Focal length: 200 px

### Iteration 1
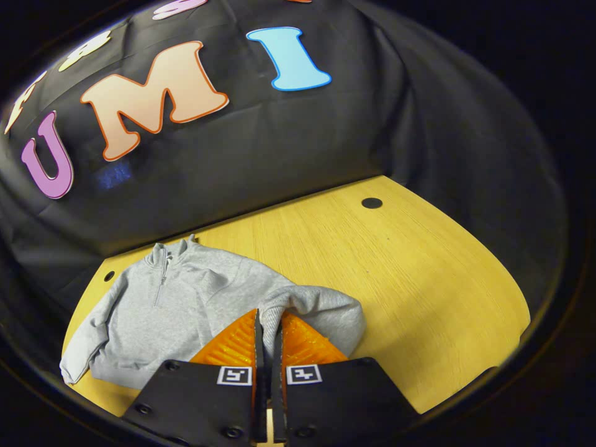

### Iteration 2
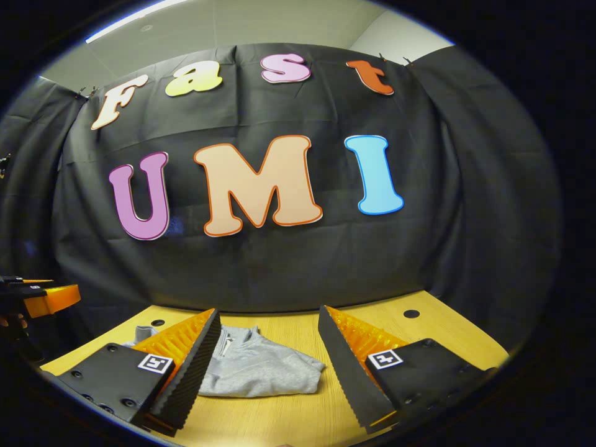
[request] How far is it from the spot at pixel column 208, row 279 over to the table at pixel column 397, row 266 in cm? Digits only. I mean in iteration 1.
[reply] 35.1
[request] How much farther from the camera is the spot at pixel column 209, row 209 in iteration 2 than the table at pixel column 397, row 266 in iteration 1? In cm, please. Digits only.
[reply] 22.0
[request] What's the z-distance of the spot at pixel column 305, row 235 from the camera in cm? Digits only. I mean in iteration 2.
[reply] 56.6
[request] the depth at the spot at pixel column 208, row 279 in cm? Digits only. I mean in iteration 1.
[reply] 33.7
